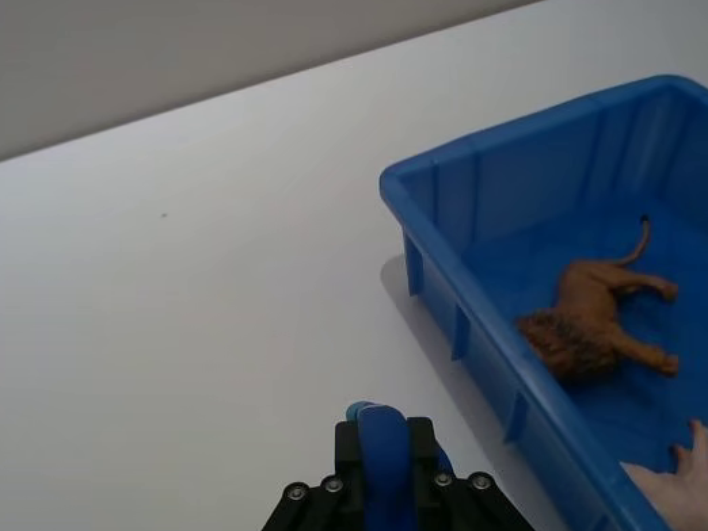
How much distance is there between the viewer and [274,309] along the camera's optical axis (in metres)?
0.291

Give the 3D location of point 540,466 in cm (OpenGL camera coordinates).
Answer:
(7.1, -7.7, -20.4)

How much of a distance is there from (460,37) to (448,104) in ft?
0.392

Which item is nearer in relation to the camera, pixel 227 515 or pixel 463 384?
pixel 227 515

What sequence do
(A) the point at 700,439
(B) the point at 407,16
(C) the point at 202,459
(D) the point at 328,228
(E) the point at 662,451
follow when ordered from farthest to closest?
(B) the point at 407,16, (D) the point at 328,228, (C) the point at 202,459, (E) the point at 662,451, (A) the point at 700,439

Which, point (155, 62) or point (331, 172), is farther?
point (155, 62)

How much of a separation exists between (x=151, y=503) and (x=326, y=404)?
84mm

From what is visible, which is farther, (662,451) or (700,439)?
(662,451)

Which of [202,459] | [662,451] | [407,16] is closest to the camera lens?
[662,451]

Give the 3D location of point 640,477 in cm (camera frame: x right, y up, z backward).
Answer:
(10.1, -7.4, -18.7)

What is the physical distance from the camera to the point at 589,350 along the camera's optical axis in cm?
21.6

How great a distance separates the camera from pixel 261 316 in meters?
0.288

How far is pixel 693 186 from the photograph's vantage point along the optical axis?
28.1 cm

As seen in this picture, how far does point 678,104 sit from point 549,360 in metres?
0.161

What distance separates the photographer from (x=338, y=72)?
1.544 feet

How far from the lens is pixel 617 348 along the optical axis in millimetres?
217

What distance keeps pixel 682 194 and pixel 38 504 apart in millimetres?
352

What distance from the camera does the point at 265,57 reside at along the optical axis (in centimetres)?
46.9

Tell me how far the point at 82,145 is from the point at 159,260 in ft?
0.574

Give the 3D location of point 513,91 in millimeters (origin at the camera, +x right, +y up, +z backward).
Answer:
(125, 137, -416)

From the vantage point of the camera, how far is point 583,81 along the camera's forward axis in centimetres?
41.3

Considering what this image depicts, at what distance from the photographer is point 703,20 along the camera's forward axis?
0.460 metres

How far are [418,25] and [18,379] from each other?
1.435 ft
